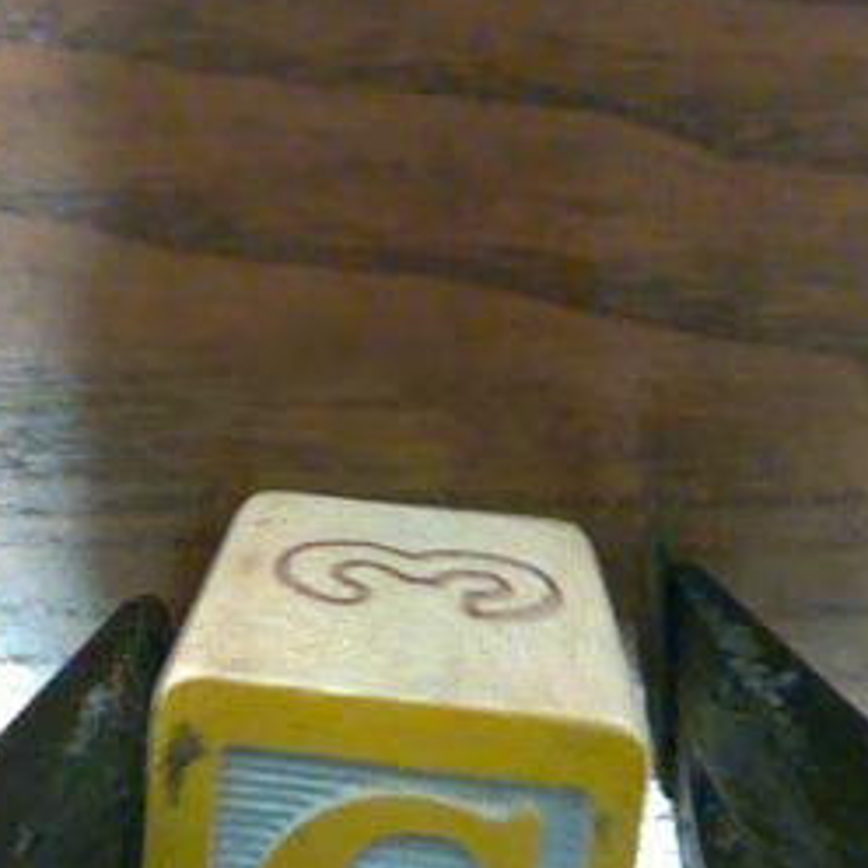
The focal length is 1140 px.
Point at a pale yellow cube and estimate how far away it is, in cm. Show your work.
Pixel: (404, 726)
Edge pixels: (159, 700), (638, 700)
Size in pixels = 638 − 159 = 479 px
True size ≈ 3.1 cm
Depth = focal length × true size / size in pixels = 1140 × 3.1 / 479 = 7.4 cm
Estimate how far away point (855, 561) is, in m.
0.095
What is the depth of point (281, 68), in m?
0.090
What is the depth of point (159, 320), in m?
0.094
